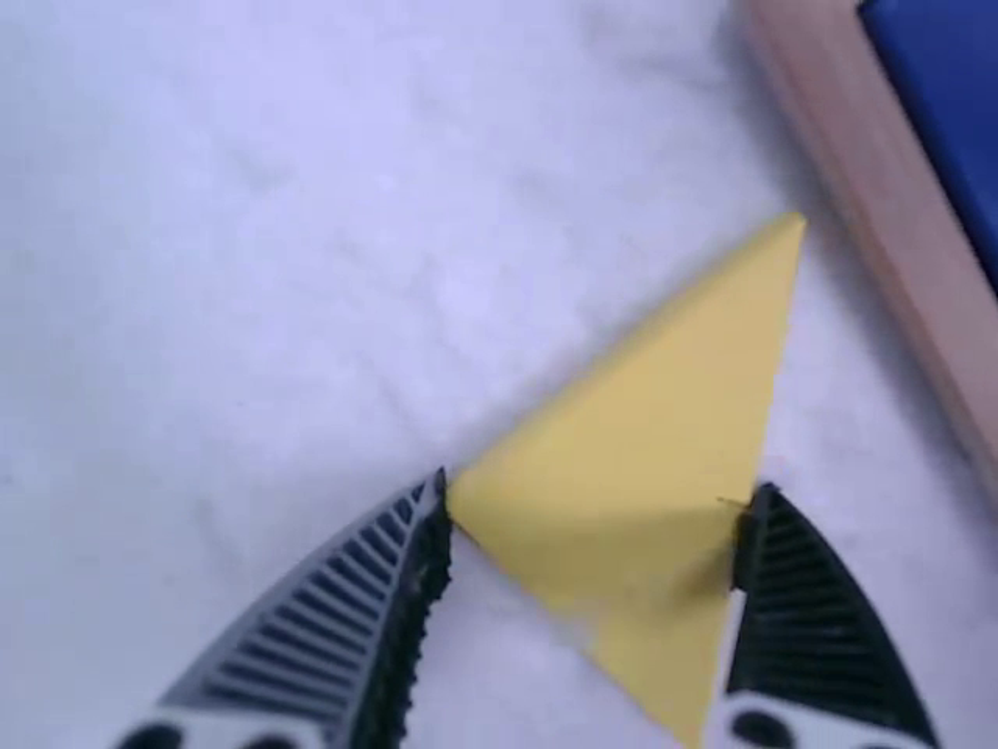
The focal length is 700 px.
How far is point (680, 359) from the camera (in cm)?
11.2
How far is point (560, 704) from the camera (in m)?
0.137
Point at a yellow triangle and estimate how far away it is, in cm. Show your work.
Position in the image: (608, 503)
Edges: (513, 433), (752, 482)
Apparent span = √((752 - 513)² + (482 - 433)²) = 244 px
Real span ≈ 4.0 cm
Depth = focal length × real span / apparent span = 700 × 4.0 / 244 = 11.5 cm
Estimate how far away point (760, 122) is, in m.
0.105
